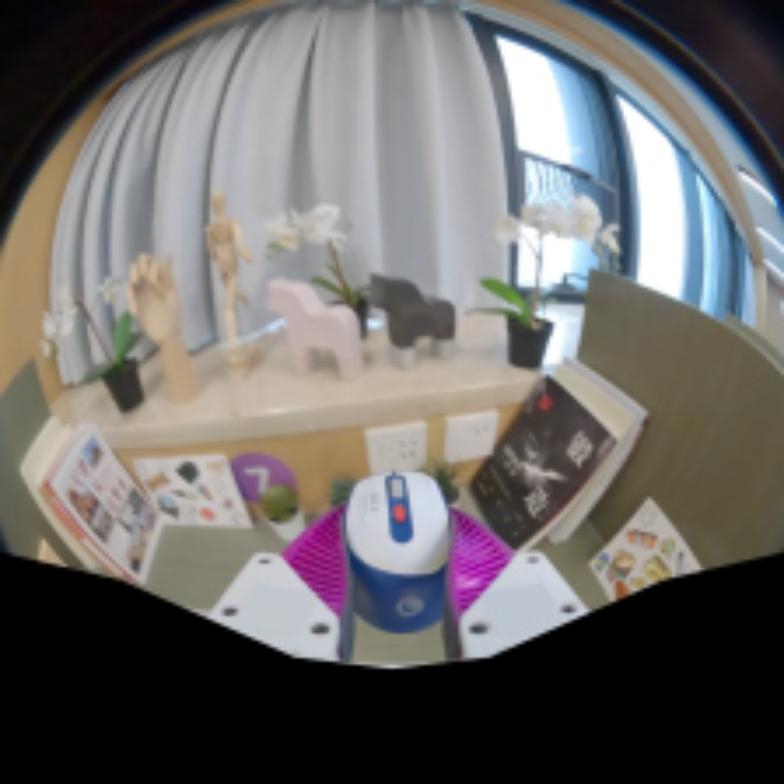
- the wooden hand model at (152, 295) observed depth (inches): 13.0
